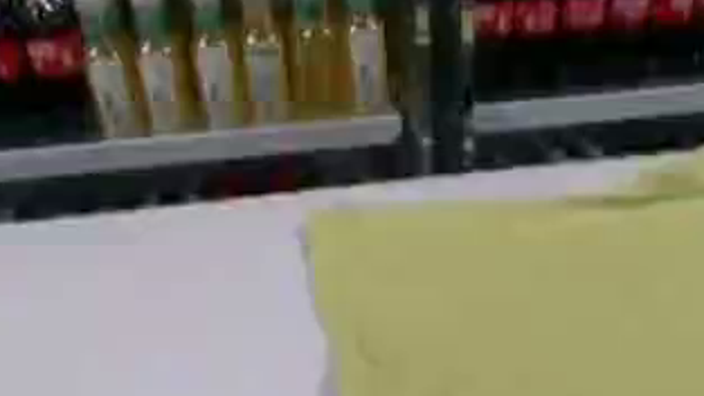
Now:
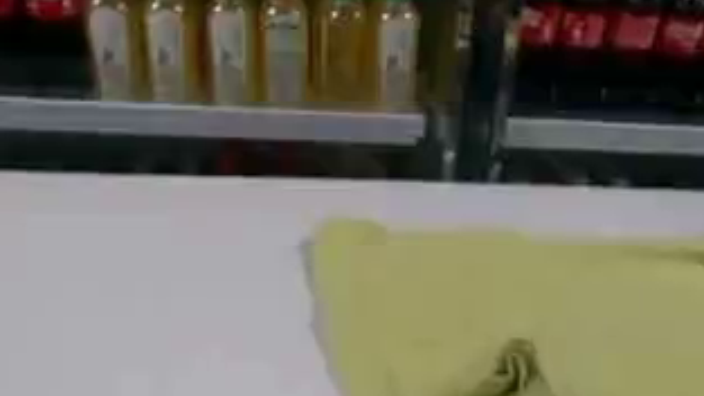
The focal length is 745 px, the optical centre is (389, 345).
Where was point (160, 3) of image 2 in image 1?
[150, 46]
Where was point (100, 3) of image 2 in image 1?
[96, 54]
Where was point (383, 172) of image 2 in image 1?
[370, 173]
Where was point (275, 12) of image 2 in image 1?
[254, 40]
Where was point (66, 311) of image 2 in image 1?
[118, 321]
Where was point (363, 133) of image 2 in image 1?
[346, 138]
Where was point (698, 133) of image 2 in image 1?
[656, 96]
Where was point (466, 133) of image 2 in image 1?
[439, 125]
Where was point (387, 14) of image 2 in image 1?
[354, 27]
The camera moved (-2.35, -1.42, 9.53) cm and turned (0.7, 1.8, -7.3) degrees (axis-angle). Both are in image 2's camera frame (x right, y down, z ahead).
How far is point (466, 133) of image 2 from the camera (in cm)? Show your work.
Match in image 1: (439, 125)
Lens distortion: small
With the camera's turn undone = (439, 125) rotated by (-0.7, -1.8, 7.3) degrees = (442, 142)
Parallax in x = 442 - 466 = -24 px
Pixels from centre = 442 - 389 = 53 px
Depth = (focal length * move right - pixels from centre * move ahead) / parallax = (745 * (-2.35) - 53 * 9.53) / (-24) = (-1750.75 - 505.09) / (-24) = -2255.84 / (-24) = 94.0 cm
